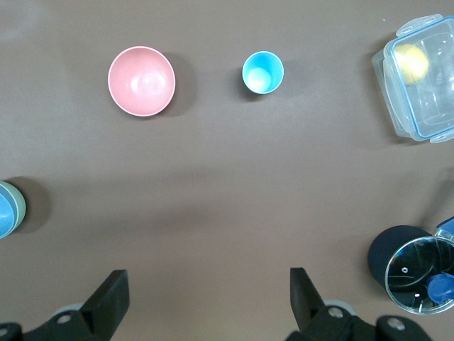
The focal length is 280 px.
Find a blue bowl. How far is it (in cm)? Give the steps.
Pixel: (264, 67)
Edge pixels: (263, 51), (263, 94)
Size in pixels = 94 - 51 = 43 px
Physical size ≈ 8.6 cm
Depth = focal length · physical size / size in pixels = 280 · 8.6 / 43 = 56.0 cm
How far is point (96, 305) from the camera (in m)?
0.11
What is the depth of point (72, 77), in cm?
59.5
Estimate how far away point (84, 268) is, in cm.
66.2
